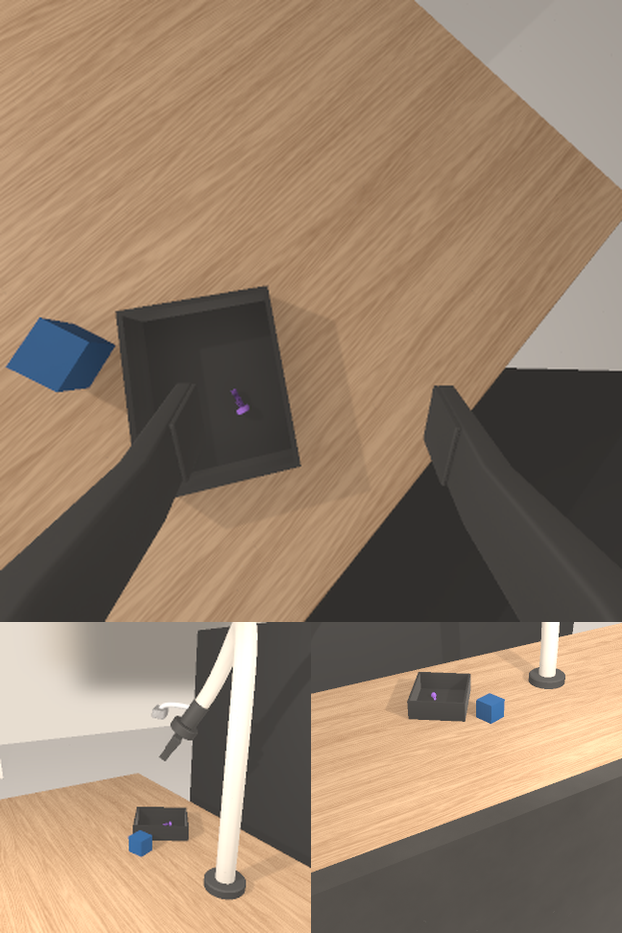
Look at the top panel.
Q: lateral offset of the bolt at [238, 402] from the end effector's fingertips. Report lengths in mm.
Approximately 69 millimetres to the left.
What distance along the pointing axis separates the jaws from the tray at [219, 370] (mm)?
170 millimetres more.
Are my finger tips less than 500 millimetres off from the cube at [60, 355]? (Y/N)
Y
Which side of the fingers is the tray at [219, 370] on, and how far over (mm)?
About 90 millimetres to the left.
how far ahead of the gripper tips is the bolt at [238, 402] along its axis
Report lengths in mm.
That'd be 150 millimetres.
